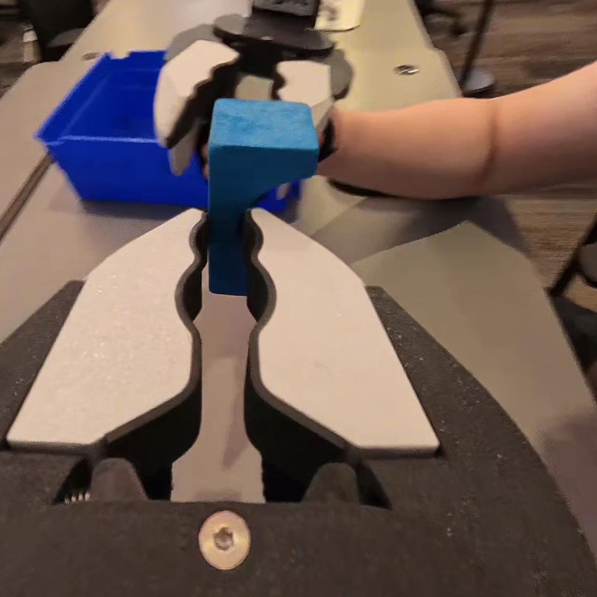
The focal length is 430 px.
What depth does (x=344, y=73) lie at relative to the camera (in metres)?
0.216

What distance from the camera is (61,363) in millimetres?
72

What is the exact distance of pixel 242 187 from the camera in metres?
0.118

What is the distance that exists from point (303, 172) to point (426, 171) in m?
0.361

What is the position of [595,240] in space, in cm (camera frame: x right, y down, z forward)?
(59.3, -13.7, 97.7)

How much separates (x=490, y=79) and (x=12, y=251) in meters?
2.108

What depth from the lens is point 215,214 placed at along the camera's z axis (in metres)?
0.125

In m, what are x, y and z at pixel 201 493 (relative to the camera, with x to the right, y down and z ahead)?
(-0.074, 0.136, 0.324)

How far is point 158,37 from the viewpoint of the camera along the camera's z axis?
2.745 feet

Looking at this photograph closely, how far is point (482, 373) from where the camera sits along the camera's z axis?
391 millimetres

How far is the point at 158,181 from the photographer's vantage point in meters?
0.456

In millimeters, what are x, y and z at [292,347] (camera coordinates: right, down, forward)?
(-2, 8, 83)

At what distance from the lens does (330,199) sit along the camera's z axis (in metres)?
0.507

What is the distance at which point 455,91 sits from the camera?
0.642 metres
